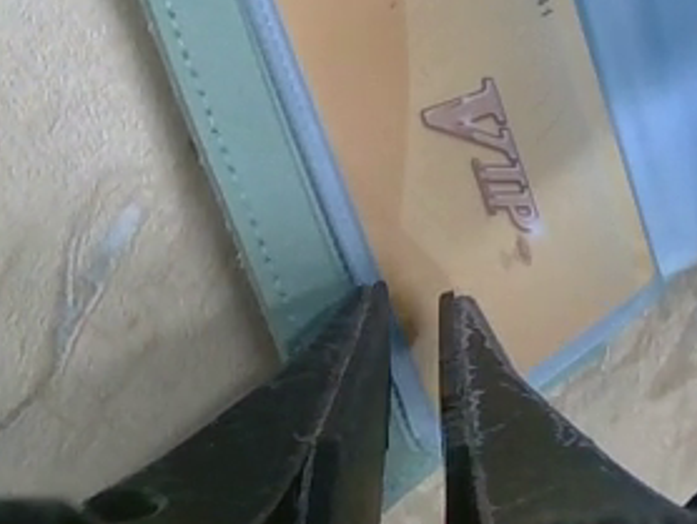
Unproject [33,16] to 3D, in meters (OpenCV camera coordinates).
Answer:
(-0.043, -0.034, 0.138)

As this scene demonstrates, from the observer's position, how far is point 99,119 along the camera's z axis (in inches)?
5.68

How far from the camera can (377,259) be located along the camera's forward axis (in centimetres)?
15.6

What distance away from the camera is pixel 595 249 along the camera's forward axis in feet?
0.581

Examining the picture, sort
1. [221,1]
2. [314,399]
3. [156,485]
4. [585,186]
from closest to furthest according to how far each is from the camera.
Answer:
[156,485]
[314,399]
[221,1]
[585,186]

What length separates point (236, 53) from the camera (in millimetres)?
142

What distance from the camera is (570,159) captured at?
6.73 inches

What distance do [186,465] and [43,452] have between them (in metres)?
0.069

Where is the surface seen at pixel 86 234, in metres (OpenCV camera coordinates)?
(-0.037, -0.004, 0.147)

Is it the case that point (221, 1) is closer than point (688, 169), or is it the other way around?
point (221, 1)

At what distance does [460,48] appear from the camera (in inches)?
6.16

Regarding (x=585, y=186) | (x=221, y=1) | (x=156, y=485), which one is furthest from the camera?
(x=585, y=186)

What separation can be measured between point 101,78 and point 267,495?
0.079 meters

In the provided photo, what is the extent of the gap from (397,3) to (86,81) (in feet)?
0.157

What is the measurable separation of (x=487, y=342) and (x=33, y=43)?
75 millimetres

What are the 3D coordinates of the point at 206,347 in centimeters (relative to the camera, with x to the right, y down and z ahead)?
(-2.2, 1.3, 15.8)

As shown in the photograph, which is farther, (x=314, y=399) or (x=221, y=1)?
(x=221, y=1)

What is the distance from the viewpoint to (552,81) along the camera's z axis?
0.166 m

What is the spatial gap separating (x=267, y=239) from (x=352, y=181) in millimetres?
16

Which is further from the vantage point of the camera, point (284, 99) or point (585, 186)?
point (585, 186)

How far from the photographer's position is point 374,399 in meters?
0.144

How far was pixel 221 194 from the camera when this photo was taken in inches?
5.81
